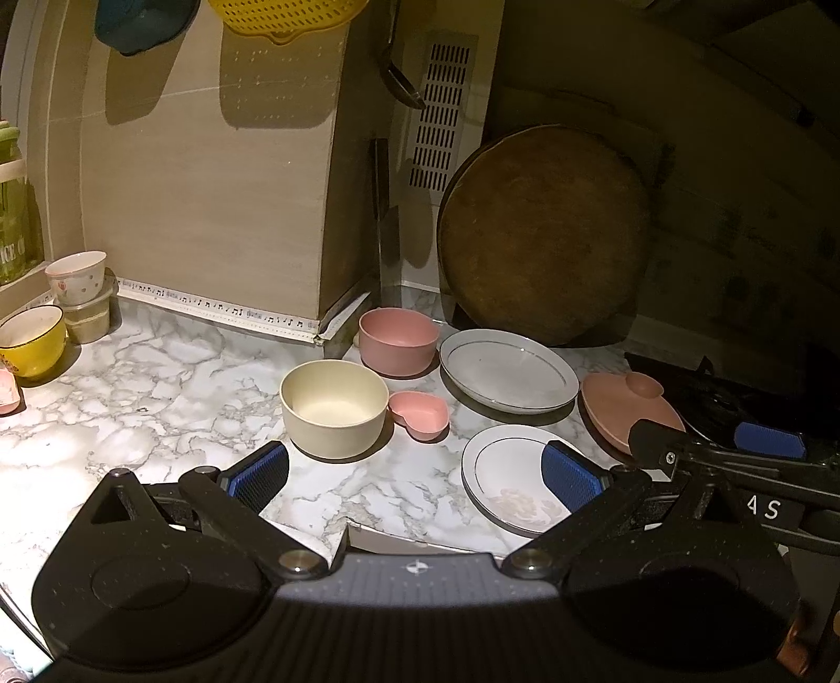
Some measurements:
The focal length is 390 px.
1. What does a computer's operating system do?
It manages the computer's hardware and lets other programs run.
2. Estimate depth: the pink bear-shaped plate @ column 627, row 410.
approx. 52.8 centimeters
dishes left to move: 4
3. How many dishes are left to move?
4 dishes
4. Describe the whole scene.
A marble-patterned kitchen counter holds several bowls, plates and small cups, with a large round brown board leaning against the wall behind them. Colanders and a ladle hang above, and a stove sits in the shadows on the right. A black gripper fills the foreground.
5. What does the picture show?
A black gripper with blue pads faces a kitchen counter holding bowls, plates and cups.
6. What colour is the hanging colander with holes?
It is yellow.
7. How broad is the small pink heart-shaped dish @ column 420, row 414?
approx. 6.5 centimeters
